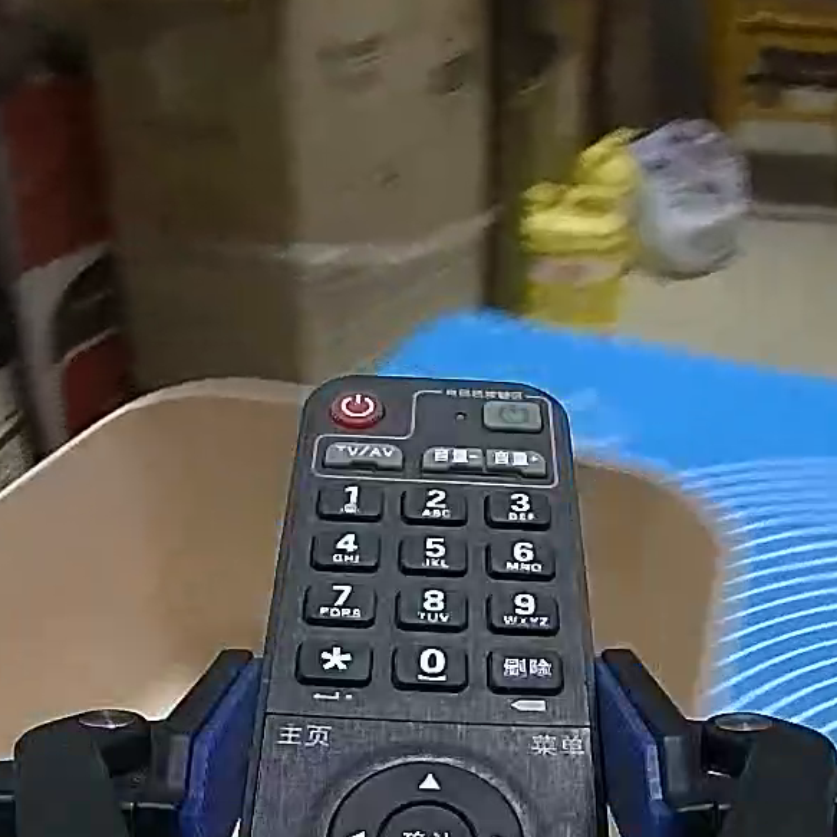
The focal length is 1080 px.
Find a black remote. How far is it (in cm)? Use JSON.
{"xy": [422, 813], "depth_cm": 10.4}
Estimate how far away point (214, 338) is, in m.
1.105
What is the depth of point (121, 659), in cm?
35.9
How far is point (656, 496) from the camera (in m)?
0.299
